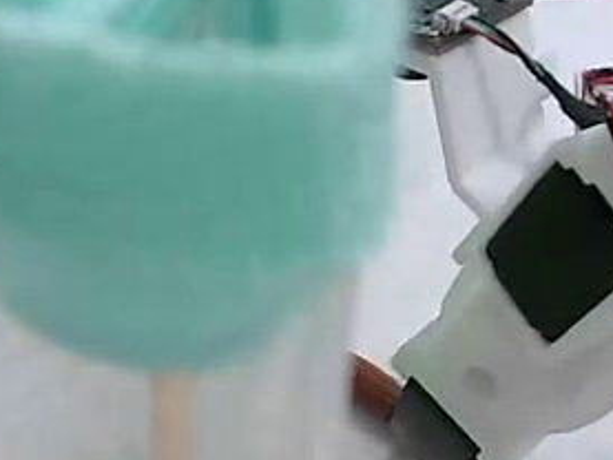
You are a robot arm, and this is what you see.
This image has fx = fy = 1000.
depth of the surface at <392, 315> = 33.2 cm.
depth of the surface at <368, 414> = 29.8 cm.
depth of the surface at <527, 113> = 25.7 cm.
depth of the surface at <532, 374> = 22.3 cm.
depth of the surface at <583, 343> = 21.2 cm.
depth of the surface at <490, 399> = 23.4 cm.
